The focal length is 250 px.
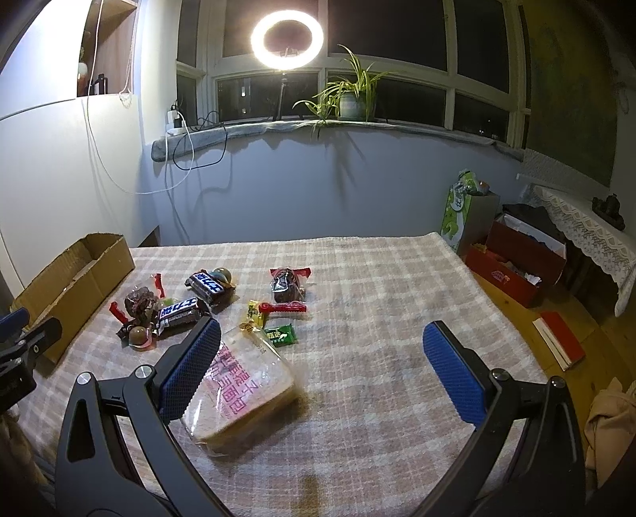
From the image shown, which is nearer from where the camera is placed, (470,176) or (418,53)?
(470,176)

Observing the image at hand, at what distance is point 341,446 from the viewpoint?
150mm

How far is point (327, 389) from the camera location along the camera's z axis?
19.8cm

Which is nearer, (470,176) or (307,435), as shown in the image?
(307,435)

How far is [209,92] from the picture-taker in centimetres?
114.7

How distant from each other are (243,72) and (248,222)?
40.11 inches

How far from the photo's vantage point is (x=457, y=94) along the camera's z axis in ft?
4.068

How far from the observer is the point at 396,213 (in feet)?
2.830

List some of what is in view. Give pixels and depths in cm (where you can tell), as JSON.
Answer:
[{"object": "bagged bread loaf", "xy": [243, 391], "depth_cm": 15.6}, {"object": "checked cloth", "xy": [378, 302], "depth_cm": 29.9}, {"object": "green carton", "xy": [464, 215], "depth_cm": 75.1}, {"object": "red box", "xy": [517, 266], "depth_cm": 63.7}, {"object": "red book", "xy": [558, 337]}, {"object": "plant", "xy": [349, 96], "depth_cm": 65.2}]

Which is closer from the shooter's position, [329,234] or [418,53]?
[329,234]

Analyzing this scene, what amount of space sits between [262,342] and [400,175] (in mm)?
761

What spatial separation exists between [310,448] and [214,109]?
1.623m

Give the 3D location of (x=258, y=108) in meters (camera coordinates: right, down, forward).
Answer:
(-0.374, -0.876, 1.279)

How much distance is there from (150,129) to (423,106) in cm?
155.6

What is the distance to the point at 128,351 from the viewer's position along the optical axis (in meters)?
0.208

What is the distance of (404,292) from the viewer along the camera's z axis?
12.35 inches

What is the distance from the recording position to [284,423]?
167mm

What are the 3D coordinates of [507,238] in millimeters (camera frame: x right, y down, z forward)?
(630, -47, 650)
